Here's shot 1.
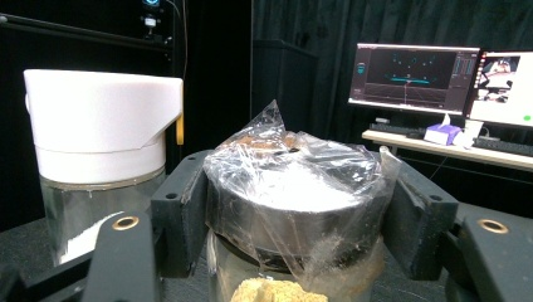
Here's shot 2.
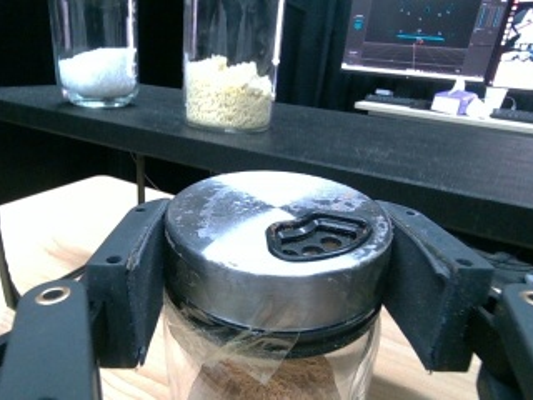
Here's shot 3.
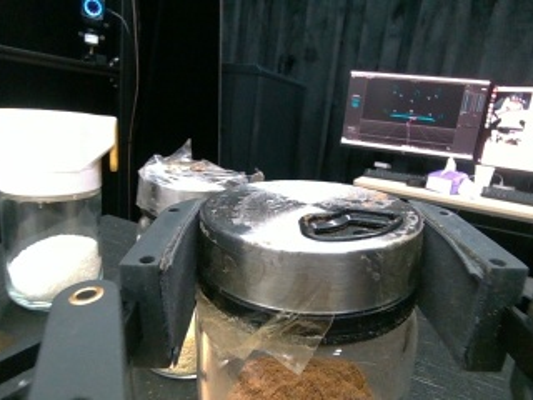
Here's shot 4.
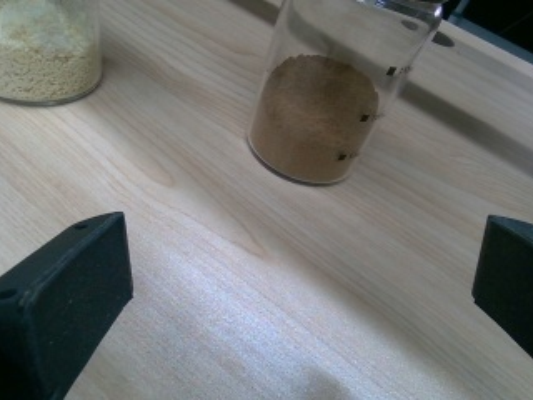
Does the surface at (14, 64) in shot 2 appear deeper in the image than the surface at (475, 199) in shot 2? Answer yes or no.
yes

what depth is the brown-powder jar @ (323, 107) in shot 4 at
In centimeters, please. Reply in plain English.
The distance from the camera to the brown-powder jar @ (323, 107) in shot 4 comes out to 14.3 cm.

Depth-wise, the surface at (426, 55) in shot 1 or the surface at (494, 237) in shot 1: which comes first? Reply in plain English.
Of the surface at (426, 55) in shot 1 and the surface at (494, 237) in shot 1, nearest the camera position is the surface at (494, 237) in shot 1.

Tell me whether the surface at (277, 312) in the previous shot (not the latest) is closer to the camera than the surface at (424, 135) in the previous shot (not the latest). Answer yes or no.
yes

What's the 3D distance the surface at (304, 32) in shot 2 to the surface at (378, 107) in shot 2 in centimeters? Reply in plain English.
The distance of the surface at (304, 32) in shot 2 from the surface at (378, 107) in shot 2 is about 83.8 cm.

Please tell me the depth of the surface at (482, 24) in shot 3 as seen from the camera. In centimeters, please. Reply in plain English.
The depth of the surface at (482, 24) in shot 3 is 167.6 cm.

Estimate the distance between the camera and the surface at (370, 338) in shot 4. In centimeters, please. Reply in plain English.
The distance between the lens and the surface at (370, 338) in shot 4 is 12.7 cm.

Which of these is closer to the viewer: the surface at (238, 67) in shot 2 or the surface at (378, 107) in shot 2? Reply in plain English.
Between the surface at (238, 67) in shot 2 and the surface at (378, 107) in shot 2, the one closer to the camera is the surface at (238, 67) in shot 2.

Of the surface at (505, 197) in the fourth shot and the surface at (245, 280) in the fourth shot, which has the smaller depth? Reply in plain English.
Out of the surface at (505, 197) in the fourth shot and the surface at (245, 280) in the fourth shot, closest to the camera is the surface at (245, 280) in the fourth shot.

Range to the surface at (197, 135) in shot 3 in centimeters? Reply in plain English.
The surface at (197, 135) in shot 3 has a depth from the camera of 148.8 cm.

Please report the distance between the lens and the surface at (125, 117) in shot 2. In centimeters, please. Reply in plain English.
The estimated depth of the surface at (125, 117) in shot 2 from the camera is 23.4 cm.

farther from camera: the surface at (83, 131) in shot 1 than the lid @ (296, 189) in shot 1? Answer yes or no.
yes

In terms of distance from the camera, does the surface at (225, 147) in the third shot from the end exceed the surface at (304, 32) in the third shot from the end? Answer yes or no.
no

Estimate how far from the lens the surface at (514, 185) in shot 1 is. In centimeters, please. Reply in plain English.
In camera coordinates, the surface at (514, 185) in shot 1 has a depth of 139.0 cm.

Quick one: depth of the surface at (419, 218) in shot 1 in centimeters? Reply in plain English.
The range from the camera to the surface at (419, 218) in shot 1 is 6.8 cm.

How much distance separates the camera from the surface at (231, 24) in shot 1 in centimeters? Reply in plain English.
Relative to the camera, the surface at (231, 24) in shot 1 sits at a depth of 130.8 cm.

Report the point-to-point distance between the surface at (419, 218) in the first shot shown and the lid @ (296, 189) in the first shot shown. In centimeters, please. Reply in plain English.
The distance separating the surface at (419, 218) in the first shot shown and the lid @ (296, 189) in the first shot shown is roughly 3.3 cm.

